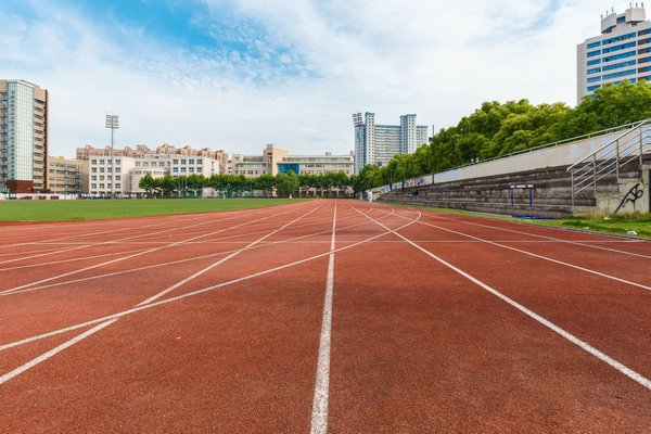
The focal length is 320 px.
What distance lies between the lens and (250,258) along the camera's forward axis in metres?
8.44

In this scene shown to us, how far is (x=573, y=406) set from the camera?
98.3 inches

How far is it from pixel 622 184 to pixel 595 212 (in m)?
1.61

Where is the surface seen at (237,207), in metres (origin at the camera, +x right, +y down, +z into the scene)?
(-11.55, -1.20, 41.19)

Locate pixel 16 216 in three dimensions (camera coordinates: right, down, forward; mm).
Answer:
(-23409, -41, 23922)

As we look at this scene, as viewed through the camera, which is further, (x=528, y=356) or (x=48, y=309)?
(x=48, y=309)

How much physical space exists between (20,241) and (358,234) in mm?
12915

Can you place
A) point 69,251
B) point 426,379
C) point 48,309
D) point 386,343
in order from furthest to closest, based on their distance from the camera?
point 69,251 > point 48,309 > point 386,343 > point 426,379

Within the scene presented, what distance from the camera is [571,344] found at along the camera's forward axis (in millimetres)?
3508

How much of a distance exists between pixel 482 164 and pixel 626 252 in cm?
2253

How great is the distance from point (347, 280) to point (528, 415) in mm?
3935

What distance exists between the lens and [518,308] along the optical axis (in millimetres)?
4602

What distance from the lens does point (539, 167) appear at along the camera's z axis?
21.6 metres

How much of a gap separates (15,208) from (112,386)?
46414mm

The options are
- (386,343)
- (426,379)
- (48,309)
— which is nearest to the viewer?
(426,379)

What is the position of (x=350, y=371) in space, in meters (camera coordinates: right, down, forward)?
(0.24, 1.47, 2.99)

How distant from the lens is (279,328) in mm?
3977

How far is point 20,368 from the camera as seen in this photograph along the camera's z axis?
10.1ft

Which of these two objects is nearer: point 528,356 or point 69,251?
point 528,356

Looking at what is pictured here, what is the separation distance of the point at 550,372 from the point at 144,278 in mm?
6769

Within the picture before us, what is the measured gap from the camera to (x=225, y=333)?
384cm

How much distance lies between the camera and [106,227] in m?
16.9

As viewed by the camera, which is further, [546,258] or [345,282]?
[546,258]
